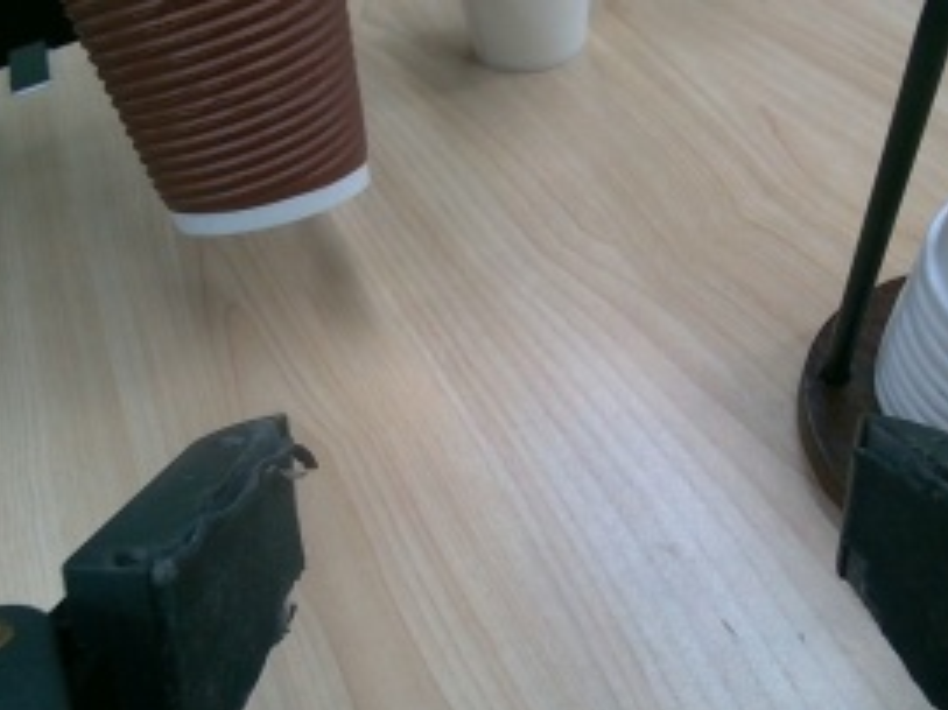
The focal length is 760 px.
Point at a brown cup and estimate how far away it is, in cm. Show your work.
Pixel: (232, 106)
Opposite edges: (120, 117), (362, 117)
Apparent size = 362 - 120 = 242 px
Physical size ~ 6.3 cm
Distance = focal length * physical size / apparent size = 760 * 6.3 / 242 = 19.8 cm
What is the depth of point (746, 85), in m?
0.32
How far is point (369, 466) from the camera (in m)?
0.23
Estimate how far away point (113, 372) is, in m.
0.27
